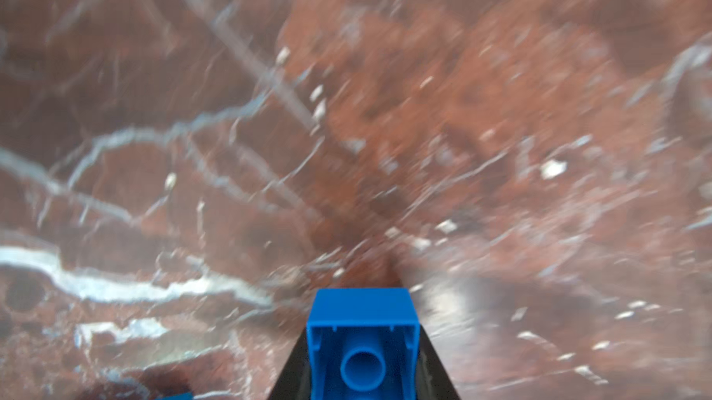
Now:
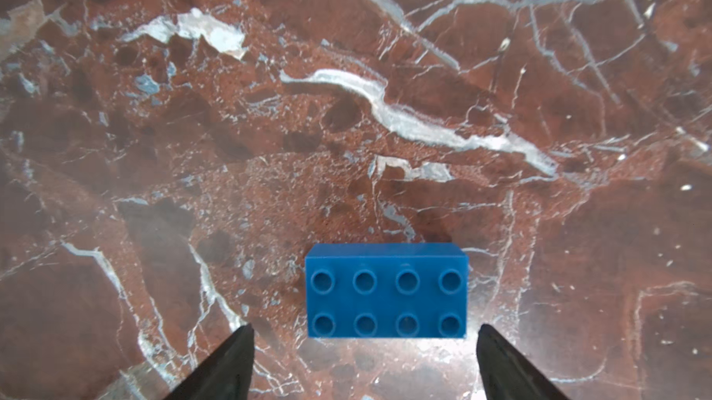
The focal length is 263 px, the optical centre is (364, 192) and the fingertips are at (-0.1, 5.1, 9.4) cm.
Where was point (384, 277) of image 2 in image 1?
out of view
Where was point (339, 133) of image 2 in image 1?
[29, 311]
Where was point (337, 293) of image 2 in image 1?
out of view
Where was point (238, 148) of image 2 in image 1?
out of view
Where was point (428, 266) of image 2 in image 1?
out of view
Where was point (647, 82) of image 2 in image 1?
[342, 188]
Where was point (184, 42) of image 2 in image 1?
out of view
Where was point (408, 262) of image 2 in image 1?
out of view
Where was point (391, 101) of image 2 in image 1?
[70, 267]
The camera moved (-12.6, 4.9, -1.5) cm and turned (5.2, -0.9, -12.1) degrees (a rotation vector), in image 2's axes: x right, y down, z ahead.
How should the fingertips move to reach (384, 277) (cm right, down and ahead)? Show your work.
Same point in image 1: out of view, so can't triangulate
Depth by eye ≈ 10.0 cm
Right of the camera ≈ 0.8 cm
Down from the camera ≈ 3.0 cm
From the fingertips = (right, down, depth) − fingertips = (0.8, 3.0, 10.0) − (-0.1, 5.1, 9.4) = (0.9, -2.1, 0.6) cm
Between the fingers? maybe
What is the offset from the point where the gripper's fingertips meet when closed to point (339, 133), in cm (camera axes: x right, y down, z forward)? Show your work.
Same point in image 1: (29, 311)
Lens distortion: small
Corrected for the turn = (29, 311) rotated by (-5.2, 0.9, 12.1) degrees = (9, 263)
Shift in x = 9 − 339 = -330 px
Pixels from centre = 9 − 364 = -355 px
Depth = (focal length × move right − pixels from centre × move ahead) ÷ shift = (263 × (-12.6) − (-355) × (-1.5)) ÷ (-330) = (-3313.8 − 532.5) ÷ (-330) = -3846.3 ÷ (-330) = 11.7 cm
Right of the camera ≈ -1.1 cm
Down from the camera ≈ -2.4 cm
From the fingertips = (right, down, depth) − fingertips = (-1.1, -2.4, 11.7) − (-0.1, 5.1, 9.4) = (-1.0, -7.5, 2.3) cm
Between the fingers? no
